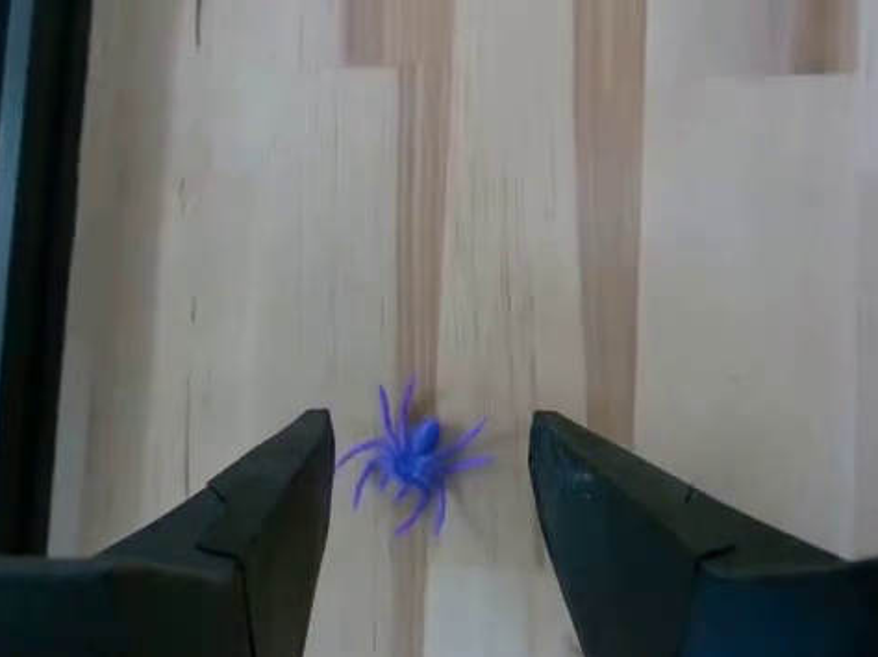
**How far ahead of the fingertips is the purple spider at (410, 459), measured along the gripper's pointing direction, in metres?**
0.019

